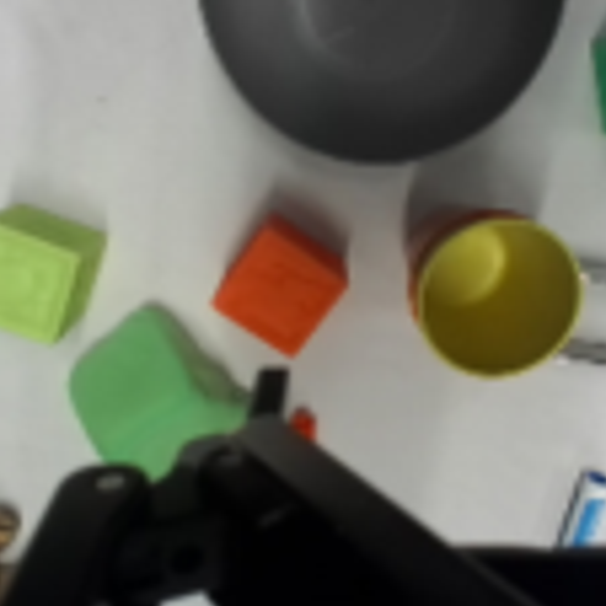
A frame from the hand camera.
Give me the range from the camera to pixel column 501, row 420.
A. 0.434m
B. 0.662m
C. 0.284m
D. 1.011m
A
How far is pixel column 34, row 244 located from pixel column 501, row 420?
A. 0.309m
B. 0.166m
A
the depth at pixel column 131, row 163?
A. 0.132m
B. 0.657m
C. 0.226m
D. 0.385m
D
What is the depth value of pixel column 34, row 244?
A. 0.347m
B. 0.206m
A
